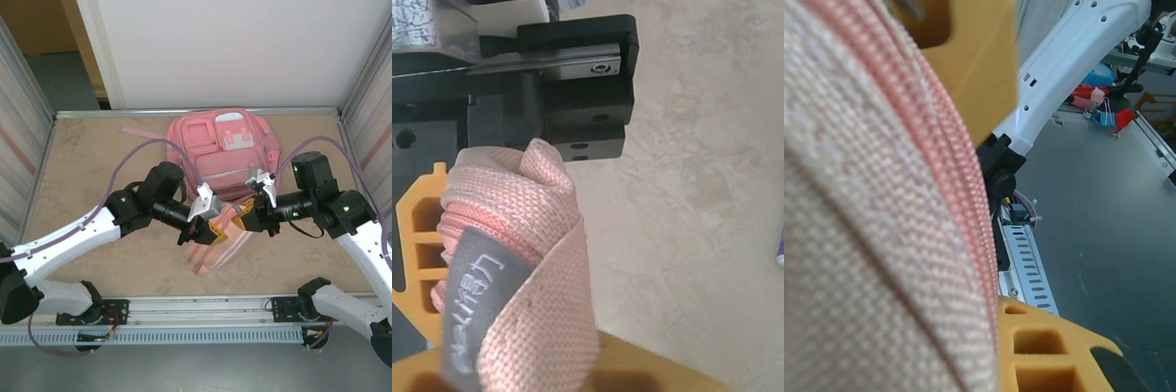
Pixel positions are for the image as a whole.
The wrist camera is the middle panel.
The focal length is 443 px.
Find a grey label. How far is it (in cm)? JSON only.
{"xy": [470, 300], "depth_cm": 6.3}
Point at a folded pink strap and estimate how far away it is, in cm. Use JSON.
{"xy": [525, 252], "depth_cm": 6.5}
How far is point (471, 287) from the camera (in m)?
0.06
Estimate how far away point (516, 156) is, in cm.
8.3
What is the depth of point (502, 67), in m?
0.12
